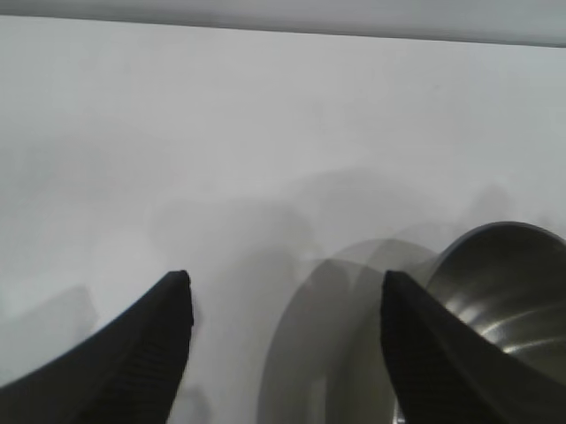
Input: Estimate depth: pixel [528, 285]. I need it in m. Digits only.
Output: 0.279
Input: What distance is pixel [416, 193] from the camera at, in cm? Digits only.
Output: 37.7
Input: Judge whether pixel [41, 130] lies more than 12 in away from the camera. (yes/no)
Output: no
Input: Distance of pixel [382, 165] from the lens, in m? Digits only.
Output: 0.370
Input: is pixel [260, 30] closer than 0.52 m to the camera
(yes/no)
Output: yes
